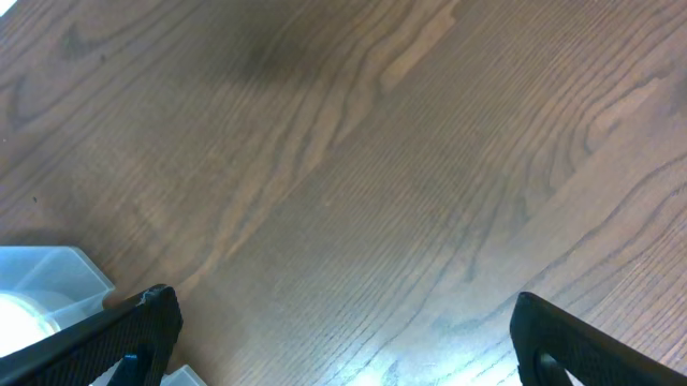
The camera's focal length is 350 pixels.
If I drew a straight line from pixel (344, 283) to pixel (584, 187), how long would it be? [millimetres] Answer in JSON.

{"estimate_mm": 241}

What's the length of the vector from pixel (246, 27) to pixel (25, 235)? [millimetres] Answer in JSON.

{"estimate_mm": 306}

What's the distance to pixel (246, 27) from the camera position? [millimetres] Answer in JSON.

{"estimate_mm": 347}

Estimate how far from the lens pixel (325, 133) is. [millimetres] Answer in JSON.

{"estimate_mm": 337}

